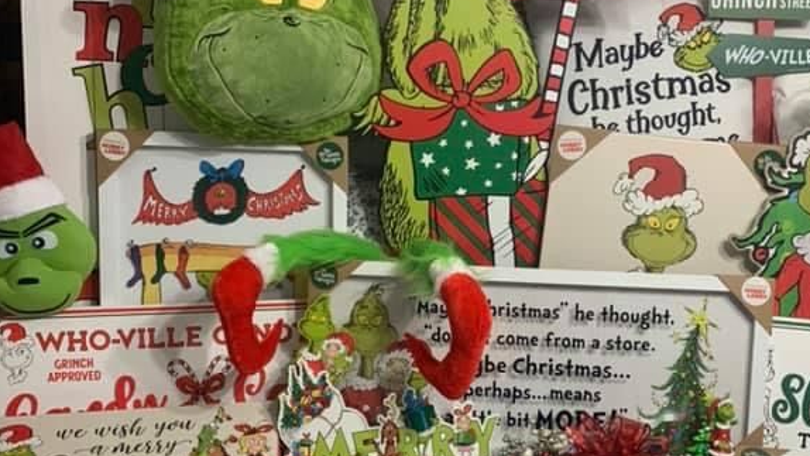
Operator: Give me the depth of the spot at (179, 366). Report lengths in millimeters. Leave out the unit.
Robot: 2327
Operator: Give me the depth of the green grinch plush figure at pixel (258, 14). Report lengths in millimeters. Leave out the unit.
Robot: 2108
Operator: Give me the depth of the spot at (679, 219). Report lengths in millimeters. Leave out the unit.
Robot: 2288
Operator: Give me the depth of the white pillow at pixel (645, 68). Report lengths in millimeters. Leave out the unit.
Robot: 2346
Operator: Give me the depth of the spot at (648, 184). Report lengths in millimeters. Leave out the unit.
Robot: 2284
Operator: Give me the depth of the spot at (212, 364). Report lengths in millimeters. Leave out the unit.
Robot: 2337
